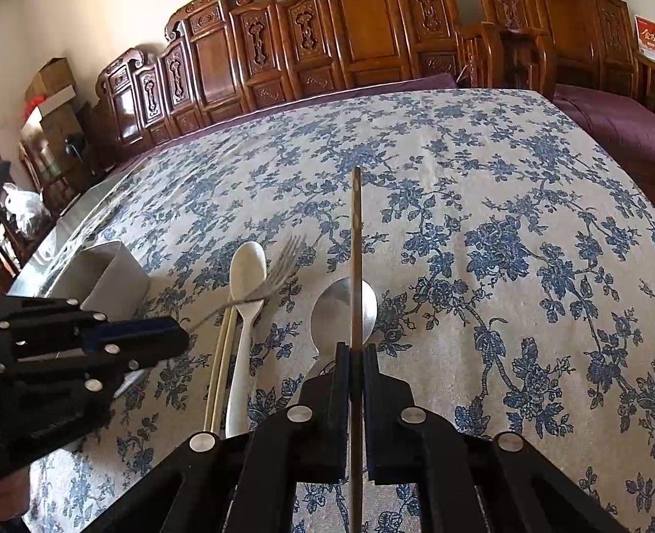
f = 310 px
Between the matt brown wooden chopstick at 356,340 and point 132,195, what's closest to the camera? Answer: The nearer one is the matt brown wooden chopstick at 356,340.
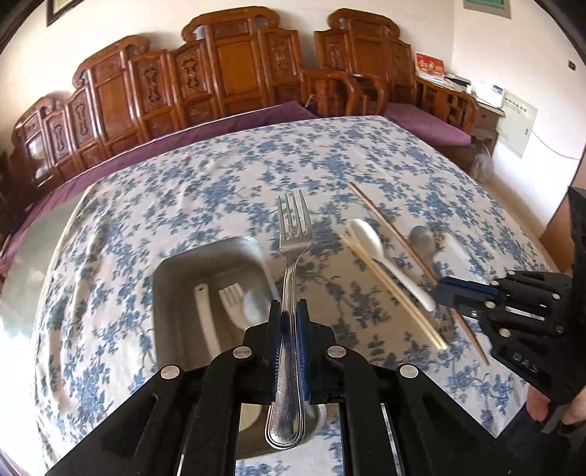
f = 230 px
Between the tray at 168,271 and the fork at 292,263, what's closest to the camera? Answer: The nearer one is the fork.
